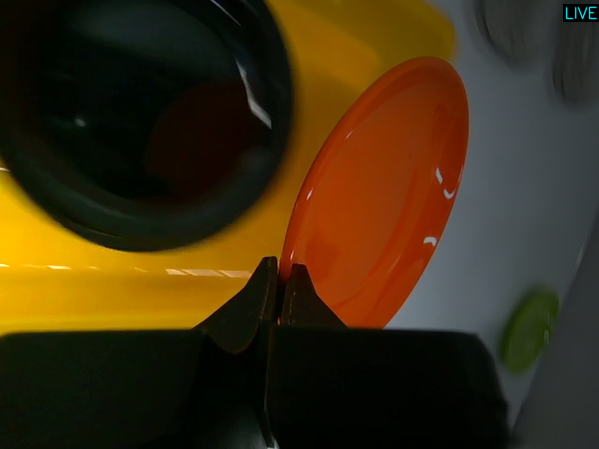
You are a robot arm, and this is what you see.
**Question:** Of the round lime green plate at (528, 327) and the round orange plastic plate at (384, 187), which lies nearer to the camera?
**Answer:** The round orange plastic plate is the nearer one.

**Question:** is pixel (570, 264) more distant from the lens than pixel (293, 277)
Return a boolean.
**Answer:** True

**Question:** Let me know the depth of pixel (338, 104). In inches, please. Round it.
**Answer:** Looks like 11 inches.

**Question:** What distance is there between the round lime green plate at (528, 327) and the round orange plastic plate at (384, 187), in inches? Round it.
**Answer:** Approximately 22 inches.

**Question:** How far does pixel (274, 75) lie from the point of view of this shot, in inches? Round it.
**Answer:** Roughly 8 inches.

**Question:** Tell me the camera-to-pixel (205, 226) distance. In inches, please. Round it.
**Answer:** The depth is 8 inches.

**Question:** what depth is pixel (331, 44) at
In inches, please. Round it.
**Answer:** Its depth is about 10 inches.

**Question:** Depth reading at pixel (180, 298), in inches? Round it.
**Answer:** The depth is 10 inches.

